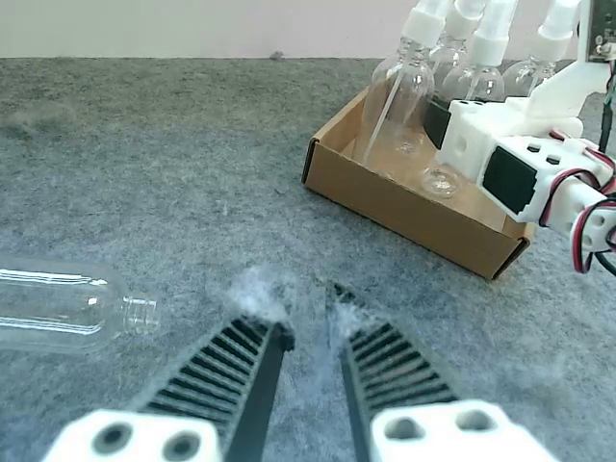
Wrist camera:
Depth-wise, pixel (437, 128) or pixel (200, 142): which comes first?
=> Pixel (437, 128).
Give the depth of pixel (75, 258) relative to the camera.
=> 24.0 centimeters.
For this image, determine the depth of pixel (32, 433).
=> 17.6 centimeters.
